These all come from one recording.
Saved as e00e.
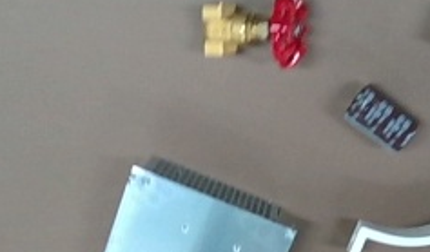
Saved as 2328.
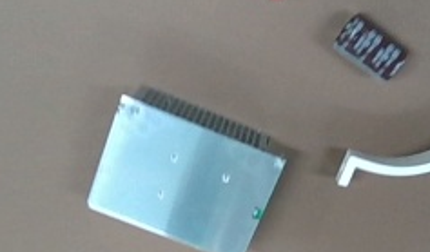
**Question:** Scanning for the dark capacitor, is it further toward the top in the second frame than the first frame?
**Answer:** yes

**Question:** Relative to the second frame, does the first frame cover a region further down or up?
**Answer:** up

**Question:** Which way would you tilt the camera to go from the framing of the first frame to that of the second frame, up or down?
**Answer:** down

